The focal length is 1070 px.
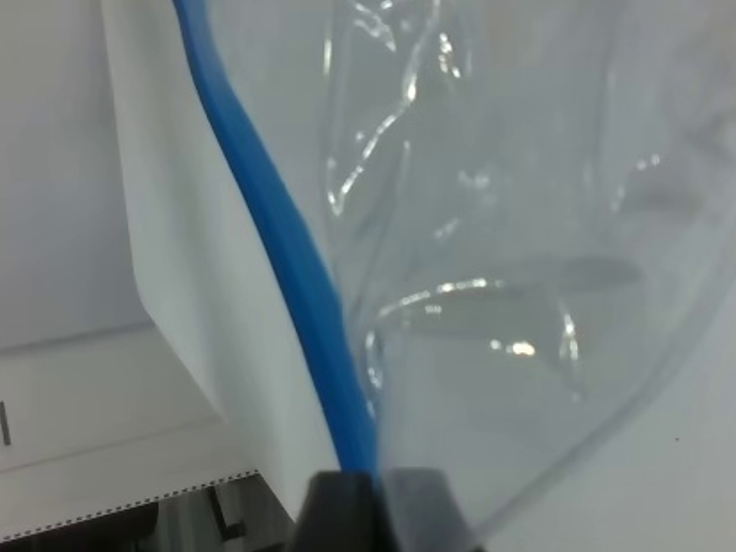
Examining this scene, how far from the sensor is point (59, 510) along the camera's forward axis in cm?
121.5

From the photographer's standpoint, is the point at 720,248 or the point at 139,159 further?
the point at 139,159

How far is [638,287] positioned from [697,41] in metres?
0.064

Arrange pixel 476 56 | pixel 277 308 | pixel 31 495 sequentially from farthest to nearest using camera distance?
pixel 31 495, pixel 277 308, pixel 476 56

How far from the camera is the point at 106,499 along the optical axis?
123.2 cm

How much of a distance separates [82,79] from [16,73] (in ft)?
0.157

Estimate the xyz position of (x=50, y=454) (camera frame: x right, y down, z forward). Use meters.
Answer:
(-0.346, 0.195, 1.167)

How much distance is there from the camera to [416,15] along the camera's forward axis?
33.9 cm

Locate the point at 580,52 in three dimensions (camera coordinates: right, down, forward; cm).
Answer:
(5.4, -5.7, 27.6)

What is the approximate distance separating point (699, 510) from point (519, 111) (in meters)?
0.116

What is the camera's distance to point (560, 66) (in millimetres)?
284

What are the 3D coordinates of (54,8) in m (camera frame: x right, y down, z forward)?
(-0.228, -0.195, 0.778)

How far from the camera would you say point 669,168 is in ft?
0.835

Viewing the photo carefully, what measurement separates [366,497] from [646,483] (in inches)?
7.80

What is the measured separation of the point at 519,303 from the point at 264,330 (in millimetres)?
260

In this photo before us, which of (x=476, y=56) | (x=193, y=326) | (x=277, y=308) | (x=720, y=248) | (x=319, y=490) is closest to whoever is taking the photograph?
(x=319, y=490)

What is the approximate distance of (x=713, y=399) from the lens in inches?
10.16

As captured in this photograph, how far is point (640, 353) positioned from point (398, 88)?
124mm

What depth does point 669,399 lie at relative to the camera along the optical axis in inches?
10.71

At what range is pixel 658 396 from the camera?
27.6 centimetres

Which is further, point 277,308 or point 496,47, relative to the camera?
point 277,308

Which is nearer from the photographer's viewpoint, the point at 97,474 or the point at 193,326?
the point at 193,326

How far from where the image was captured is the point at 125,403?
1171 millimetres
